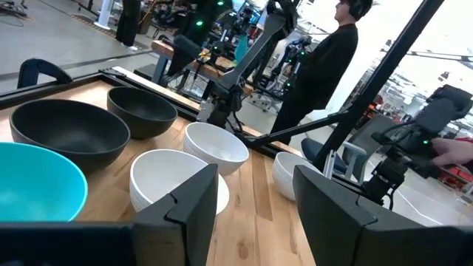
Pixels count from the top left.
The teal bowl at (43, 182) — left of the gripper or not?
yes

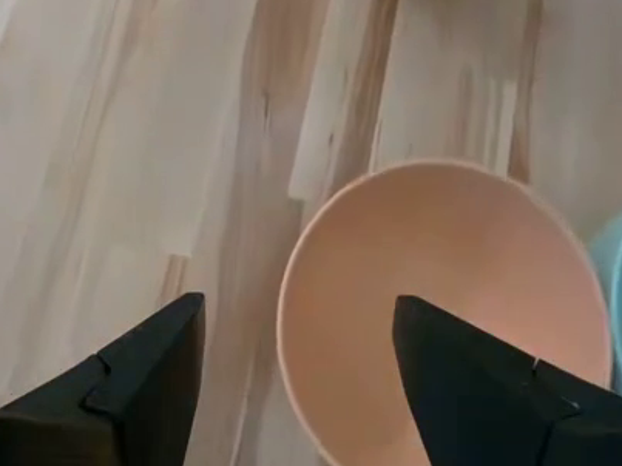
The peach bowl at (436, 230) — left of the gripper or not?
no

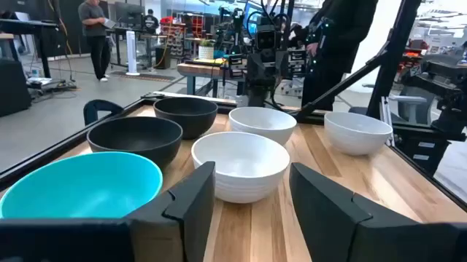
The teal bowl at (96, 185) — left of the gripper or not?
yes

